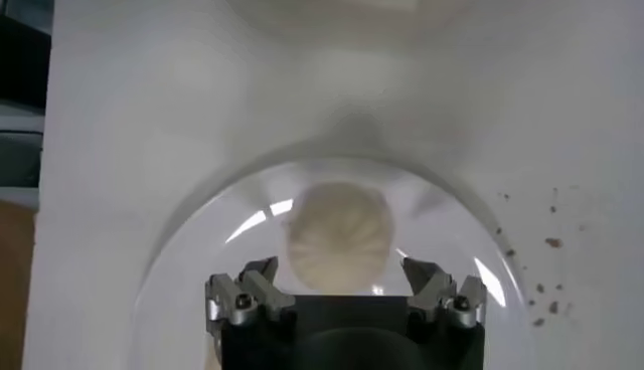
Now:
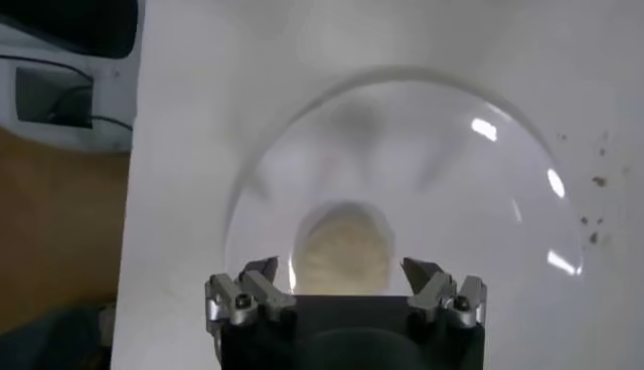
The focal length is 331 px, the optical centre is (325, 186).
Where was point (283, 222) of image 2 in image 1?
[194, 315]
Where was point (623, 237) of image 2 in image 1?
[587, 305]
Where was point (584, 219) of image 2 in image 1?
[540, 287]
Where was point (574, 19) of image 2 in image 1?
[506, 69]
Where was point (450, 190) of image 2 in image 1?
[381, 266]
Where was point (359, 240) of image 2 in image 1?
hidden
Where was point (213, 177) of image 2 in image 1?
[120, 268]
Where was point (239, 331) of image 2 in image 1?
on the gripper
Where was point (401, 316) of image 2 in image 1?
on the gripper
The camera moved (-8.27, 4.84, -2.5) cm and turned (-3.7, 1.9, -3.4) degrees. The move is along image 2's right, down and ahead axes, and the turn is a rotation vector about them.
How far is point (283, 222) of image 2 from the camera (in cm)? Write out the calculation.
In image 1: (194, 315)
Lens distortion: small
Without the rotation = (194, 315) rotated by (3.7, -1.9, 3.4) degrees = (177, 284)
Shift in x = 177 - 283 = -106 px
Pixels from centre = 177 - 325 = -148 px
Depth = (focal length * move right - pixels from centre * move ahead) / shift = (331 * (-8.27) - (-148) * (-2.5)) / (-106) = (-2737.37 - 370) / (-106) = -3107.37 / (-106) = 29.3 cm
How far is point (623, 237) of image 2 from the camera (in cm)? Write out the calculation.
In image 1: (587, 305)
Lens distortion: small
Without the rotation = (587, 305) rotated by (3.7, -1.9, 3.4) degrees = (558, 293)
Shift in x = 558 - 623 = -65 px
Pixels from centre = 558 - 325 = 233 px
Depth = (focal length * move right - pixels from centre * move ahead) / shift = (331 * (-8.27) - 233 * (-2.5)) / (-65) = (-2737.37 - (-582.5)) / (-65) = -2154.87 / (-65) = 33.2 cm
